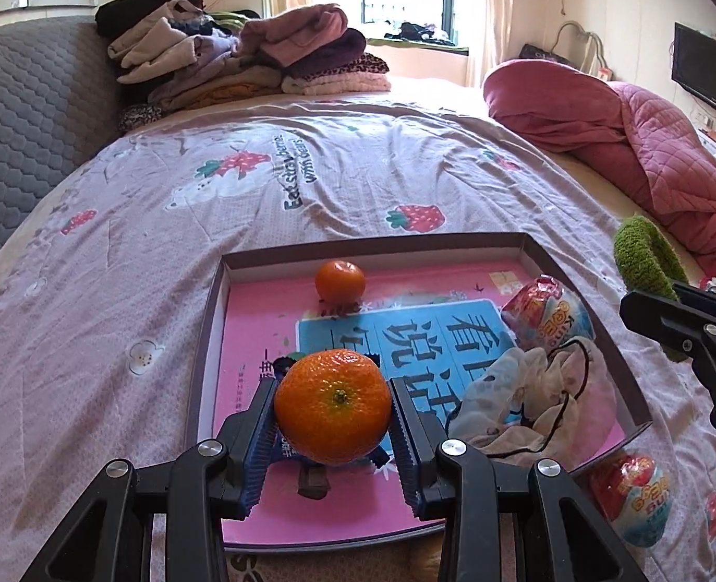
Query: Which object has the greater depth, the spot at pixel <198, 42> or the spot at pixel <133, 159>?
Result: the spot at pixel <198, 42>
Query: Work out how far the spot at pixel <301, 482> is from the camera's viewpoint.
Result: about 155 mm
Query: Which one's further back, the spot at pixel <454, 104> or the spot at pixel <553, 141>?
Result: the spot at pixel <454, 104>
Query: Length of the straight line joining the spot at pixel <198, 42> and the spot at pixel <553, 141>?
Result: about 1108 mm
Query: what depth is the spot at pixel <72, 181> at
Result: about 445 mm
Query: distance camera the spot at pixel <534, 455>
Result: about 128 mm
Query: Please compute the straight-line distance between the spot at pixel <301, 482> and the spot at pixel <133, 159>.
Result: about 648 mm
